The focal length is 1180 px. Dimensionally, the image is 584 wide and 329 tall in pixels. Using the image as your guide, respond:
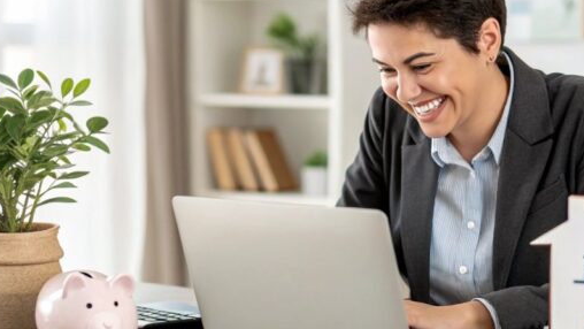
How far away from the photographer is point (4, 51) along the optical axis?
3.33m

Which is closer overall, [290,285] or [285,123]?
[290,285]

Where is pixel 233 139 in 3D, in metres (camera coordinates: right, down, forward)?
(-0.20, -0.08, 4.01)

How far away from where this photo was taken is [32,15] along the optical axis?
3.43 metres

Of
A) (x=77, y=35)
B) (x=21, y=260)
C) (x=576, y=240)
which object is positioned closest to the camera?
(x=576, y=240)

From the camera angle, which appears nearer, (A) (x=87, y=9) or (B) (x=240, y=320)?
(B) (x=240, y=320)

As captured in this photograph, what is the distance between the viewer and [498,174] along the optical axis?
6.51 ft

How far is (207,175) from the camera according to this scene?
4074mm

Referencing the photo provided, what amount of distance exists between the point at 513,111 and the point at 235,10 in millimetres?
2278

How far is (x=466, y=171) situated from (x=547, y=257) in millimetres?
204

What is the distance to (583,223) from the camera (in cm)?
141

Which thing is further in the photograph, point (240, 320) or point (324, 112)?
point (324, 112)

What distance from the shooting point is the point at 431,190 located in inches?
81.7

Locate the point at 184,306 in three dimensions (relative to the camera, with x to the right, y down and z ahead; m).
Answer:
(-0.18, 0.23, 1.93)

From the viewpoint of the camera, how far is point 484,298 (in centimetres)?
173

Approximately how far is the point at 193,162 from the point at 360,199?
186 cm

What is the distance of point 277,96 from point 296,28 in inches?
10.8

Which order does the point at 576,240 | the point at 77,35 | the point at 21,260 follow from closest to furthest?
the point at 576,240
the point at 21,260
the point at 77,35

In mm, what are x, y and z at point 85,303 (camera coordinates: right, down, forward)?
(-276, 186, 1588)

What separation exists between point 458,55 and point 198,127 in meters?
2.18

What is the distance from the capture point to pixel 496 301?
1.72 meters

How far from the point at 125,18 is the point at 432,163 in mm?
1916

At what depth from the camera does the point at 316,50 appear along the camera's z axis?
3.96 metres
